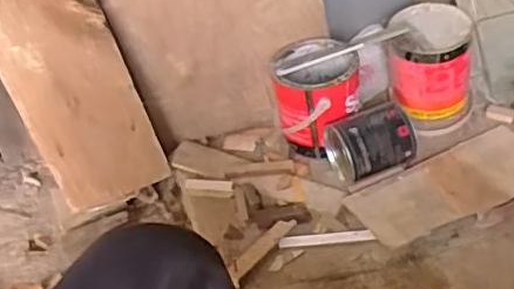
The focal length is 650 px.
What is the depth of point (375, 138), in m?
1.059
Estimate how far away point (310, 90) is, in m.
1.089
